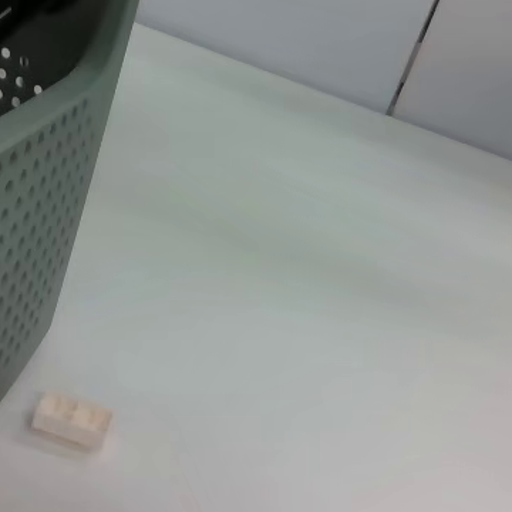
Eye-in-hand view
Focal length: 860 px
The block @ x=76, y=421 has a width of 0.017 metres.
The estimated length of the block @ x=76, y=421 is 0.030 metres.
